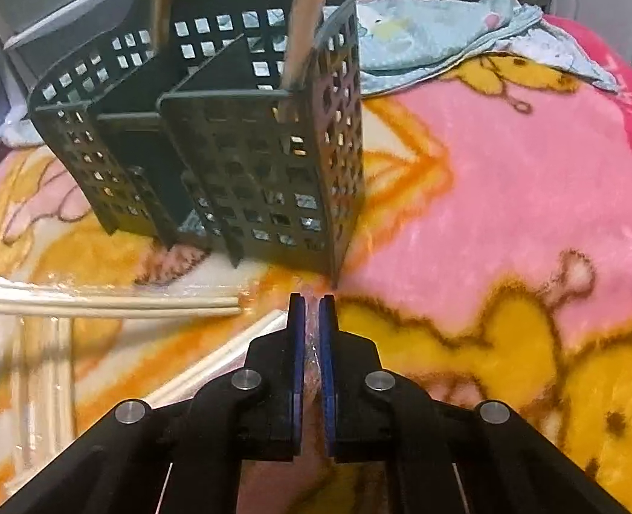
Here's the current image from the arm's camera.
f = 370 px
> Given the spot at pixel x=5, y=106 and the spot at pixel x=570, y=263, return the one closer to the camera.
the spot at pixel x=570, y=263
> the depth at the spot at pixel x=144, y=427, in inches?
2.6 inches
> What depth does the camera see the spot at pixel x=112, y=143 at, in inches?
6.1 inches
> In this picture, how far from the camera is the spot at pixel x=373, y=124, in inches?
10.4 inches
> depth from camera for the spot at pixel x=61, y=406
Use inches.
6.3 inches
> distance from camera to the spot at pixel x=373, y=245, in inches?
7.9 inches
> Determine the distance from the spot at pixel x=373, y=124 to the spot at pixel x=112, y=143. Use inches.
7.3 inches
